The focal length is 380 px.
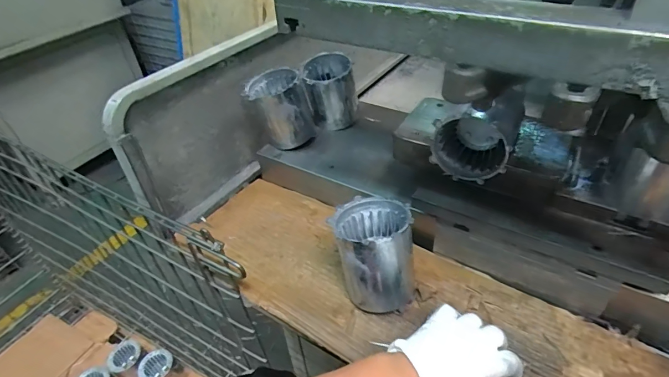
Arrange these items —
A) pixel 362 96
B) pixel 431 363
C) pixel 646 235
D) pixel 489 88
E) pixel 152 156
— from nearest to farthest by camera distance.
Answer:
1. pixel 489 88
2. pixel 431 363
3. pixel 646 235
4. pixel 152 156
5. pixel 362 96

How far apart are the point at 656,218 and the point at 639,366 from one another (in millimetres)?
161

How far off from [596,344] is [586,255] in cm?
10.5

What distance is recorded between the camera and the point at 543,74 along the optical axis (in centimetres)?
29.0

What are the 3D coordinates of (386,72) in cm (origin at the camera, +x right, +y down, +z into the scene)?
(15.3, -33.8, 111.4)

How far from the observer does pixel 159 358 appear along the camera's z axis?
3.394 feet

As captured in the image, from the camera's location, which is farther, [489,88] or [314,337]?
[314,337]

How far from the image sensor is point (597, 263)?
420 millimetres

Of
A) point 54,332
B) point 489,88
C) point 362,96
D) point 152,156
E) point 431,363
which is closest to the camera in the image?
point 489,88

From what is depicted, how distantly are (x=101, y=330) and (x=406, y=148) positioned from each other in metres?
1.171

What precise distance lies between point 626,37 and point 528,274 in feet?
1.016

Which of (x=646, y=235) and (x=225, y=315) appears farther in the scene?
(x=225, y=315)

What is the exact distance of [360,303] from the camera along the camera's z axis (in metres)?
0.481

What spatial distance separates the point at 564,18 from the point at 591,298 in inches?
13.48

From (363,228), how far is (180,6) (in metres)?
1.546

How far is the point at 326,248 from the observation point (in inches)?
22.44

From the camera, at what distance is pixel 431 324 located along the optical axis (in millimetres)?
404

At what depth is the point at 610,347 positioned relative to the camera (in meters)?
0.429

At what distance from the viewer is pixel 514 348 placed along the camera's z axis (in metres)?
0.440

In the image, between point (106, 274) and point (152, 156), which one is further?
point (106, 274)

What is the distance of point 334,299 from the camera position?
49.7 cm

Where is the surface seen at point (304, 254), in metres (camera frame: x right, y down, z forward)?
(-0.044, 0.097, 0.561)

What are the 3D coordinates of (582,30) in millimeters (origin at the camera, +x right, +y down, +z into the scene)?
(171, -109, 262)
